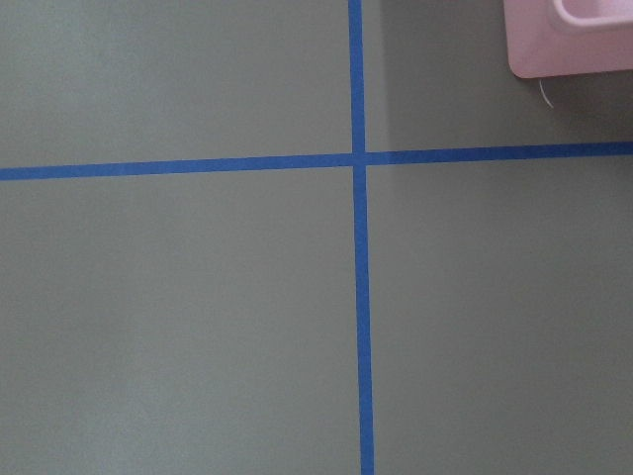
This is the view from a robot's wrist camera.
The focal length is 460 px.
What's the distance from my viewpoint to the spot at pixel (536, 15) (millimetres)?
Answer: It's roughly 264 mm from the lens.
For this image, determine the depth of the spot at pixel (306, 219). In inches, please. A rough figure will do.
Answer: About 14 in from the camera.
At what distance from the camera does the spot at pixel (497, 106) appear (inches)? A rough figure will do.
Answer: Maybe 13 in.
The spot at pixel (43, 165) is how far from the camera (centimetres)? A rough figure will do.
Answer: 37 cm.
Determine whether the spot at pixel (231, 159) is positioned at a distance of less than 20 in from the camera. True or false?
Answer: True
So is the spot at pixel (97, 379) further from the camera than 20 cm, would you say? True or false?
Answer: True
